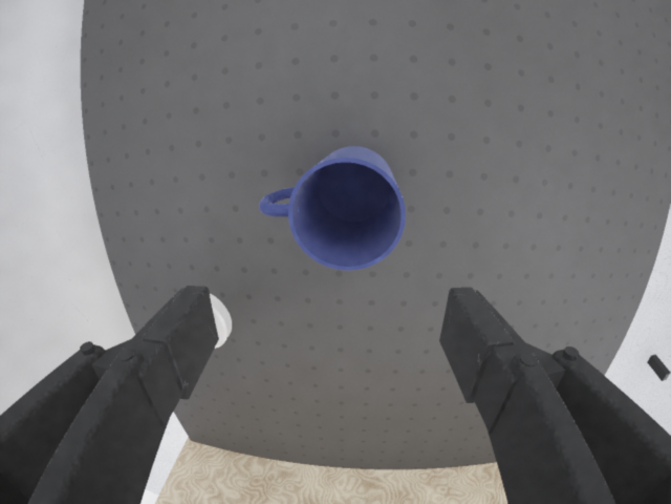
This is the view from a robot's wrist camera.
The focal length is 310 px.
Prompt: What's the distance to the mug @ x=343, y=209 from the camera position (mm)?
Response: ~314 mm.

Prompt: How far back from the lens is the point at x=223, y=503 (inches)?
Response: ~17.2 in.

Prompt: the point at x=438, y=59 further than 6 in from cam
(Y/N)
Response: Y.

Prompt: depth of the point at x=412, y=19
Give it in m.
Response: ~0.231 m.

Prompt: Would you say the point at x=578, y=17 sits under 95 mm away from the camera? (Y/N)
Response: N.

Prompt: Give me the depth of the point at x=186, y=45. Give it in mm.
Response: ~258 mm.

